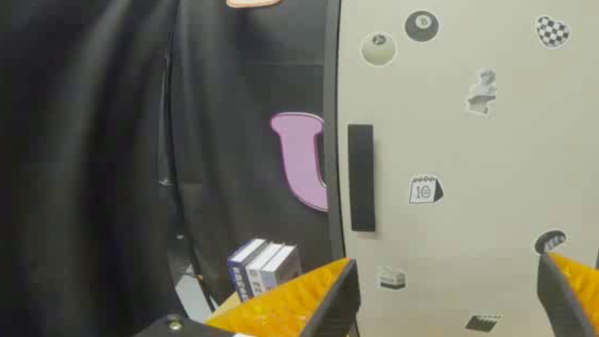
(1) How far away does point (288, 233) sit from the point where this was shot? Use metres. Roughly is fine. Reply in plain English.
Solution: Close to 0.94 meters.
(2) Calculate the distance from the black vertical handle near (362, 178) to the tall cream cabinet near (474, 143). Use metres. Roughly is fine. Reply in plain English.
Solution: 0.12 meters or so.
(3) What is the distance between the camera and the tall cream cabinet near (474, 143)? Use metres. Roughly is fine. Reply in plain English.
Solution: Somewhere near 0.32 meters.
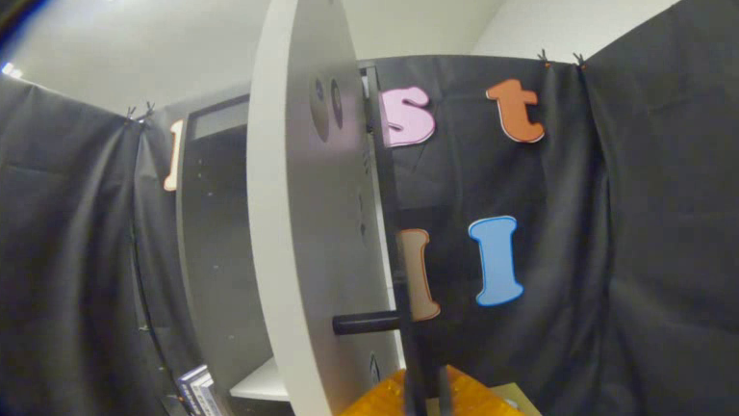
(4) How far away does the white shelf near (263, 383) sit from the point where this was shot? Use metres. Roughly is fine. Reply in plain English.
Solution: Close to 0.50 meters.
(5) Calculate the distance from the white shelf near (263, 383) to point (242, 180). Use metres. Roughly is fine. Reply in plain English.
Solution: 0.52 meters or so.
(6) What is the distance between the camera and point (237, 136)? Use metres. Roughly is fine. Reply in plain English.
Solution: Somewhere near 0.70 meters.
